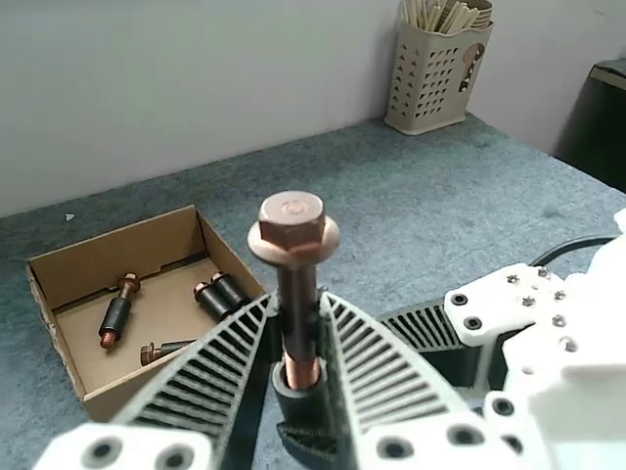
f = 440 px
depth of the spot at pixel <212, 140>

approximately 574 mm

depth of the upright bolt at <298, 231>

approximately 100 mm

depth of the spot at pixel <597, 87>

approximately 1064 mm

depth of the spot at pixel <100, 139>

approximately 494 mm

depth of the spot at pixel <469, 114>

approximately 788 mm

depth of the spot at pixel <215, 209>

approximately 514 mm

